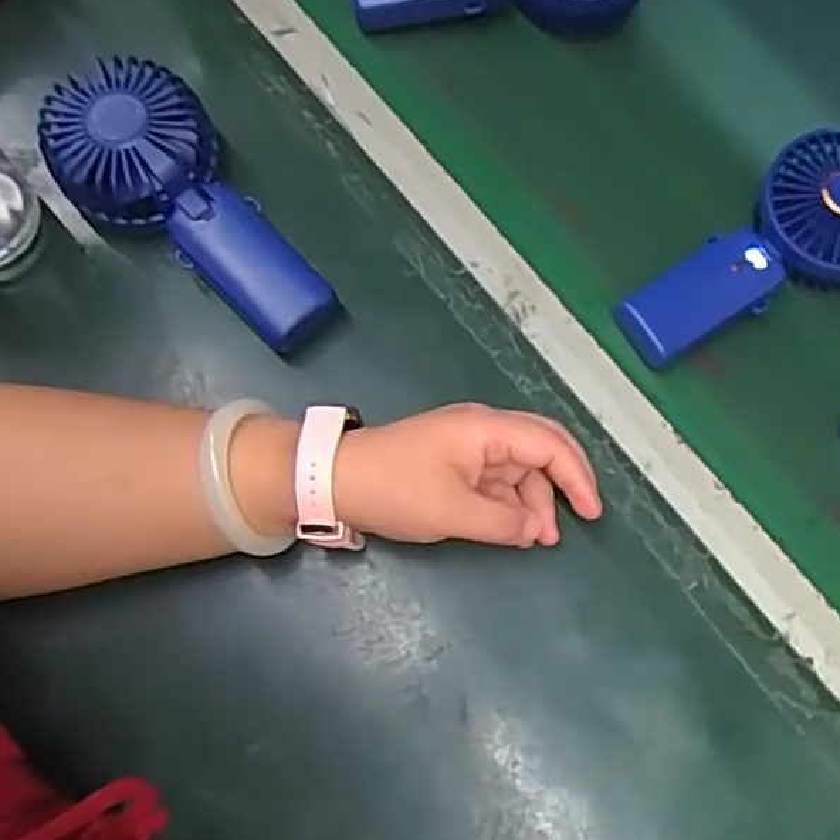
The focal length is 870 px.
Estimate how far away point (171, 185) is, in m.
0.44
